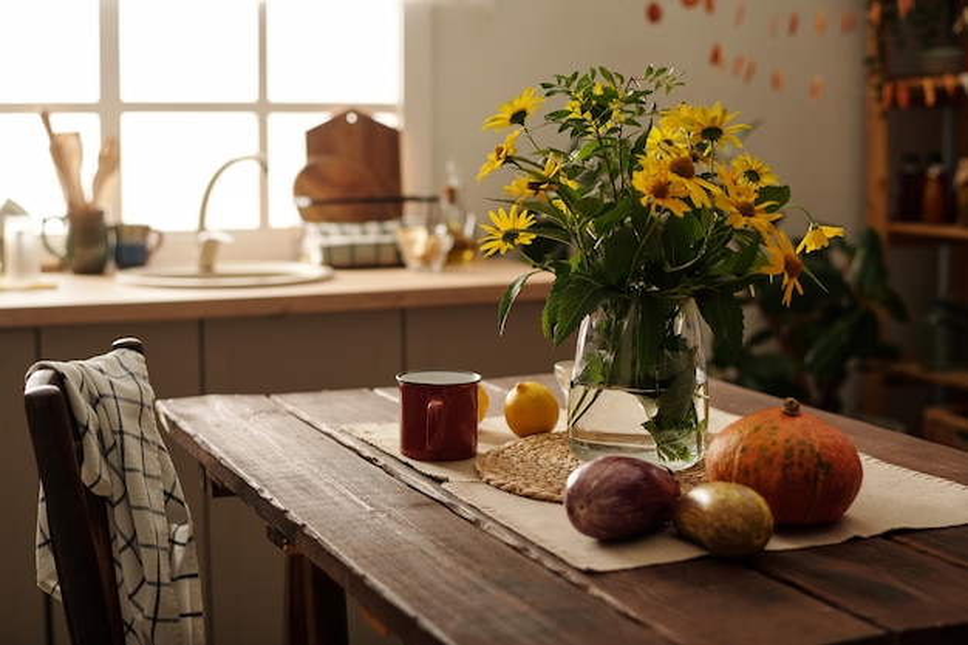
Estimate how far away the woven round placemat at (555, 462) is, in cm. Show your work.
Edges: (480, 479), (701, 460)
Physical span ≈ 27.4 cm
Span in pixels = √((701 - 480)² + (479 - 460)²) = 222 px
Focal length ≈ 1410 px
Depth = focal length · physical span / span in pixels = 1410 · 27.4 / 222 = 174.0 cm
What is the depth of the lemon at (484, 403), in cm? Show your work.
Edges: (482, 382), (482, 421)
Physical span ≈ 5.6 cm
Span in pixels = 421 - 382 = 39 px
Depth = focal length · physical span / span in pixels = 1410 · 5.6 / 39 = 202.5 cm
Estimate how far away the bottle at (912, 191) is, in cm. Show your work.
Edges: (912, 152), (906, 221)
Physical span ≈ 20.9 cm
Span in pixels = √((912 - 906)² + (221 - 152)²) = 69 px
Depth = focal length · physical span / span in pixels = 1410 · 20.9 / 69 = 427.1 cm
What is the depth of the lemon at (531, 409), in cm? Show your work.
Edges: (531, 381), (531, 435)
Physical span ≈ 7.5 cm
Span in pixels = 435 - 381 = 54 px
Depth = focal length · physical span / span in pixels = 1410 · 7.5 / 54 = 195.8 cm
